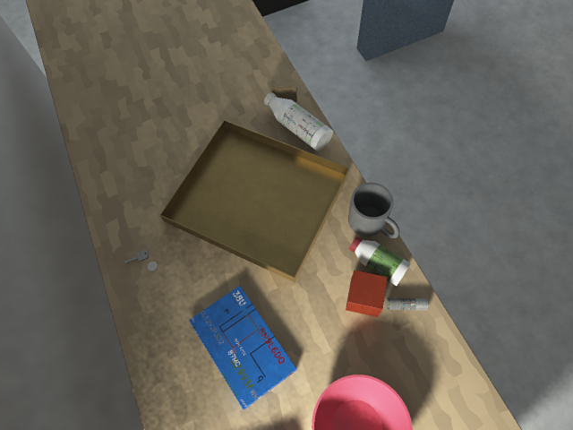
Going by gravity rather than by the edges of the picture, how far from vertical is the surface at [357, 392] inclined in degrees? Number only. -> 38
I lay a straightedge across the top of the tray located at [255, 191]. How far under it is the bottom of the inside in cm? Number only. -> 3
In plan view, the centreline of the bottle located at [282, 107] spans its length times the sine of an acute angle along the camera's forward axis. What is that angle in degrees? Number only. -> 44
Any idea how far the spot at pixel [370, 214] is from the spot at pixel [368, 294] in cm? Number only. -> 19
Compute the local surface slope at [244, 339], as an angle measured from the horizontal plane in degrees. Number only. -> 0
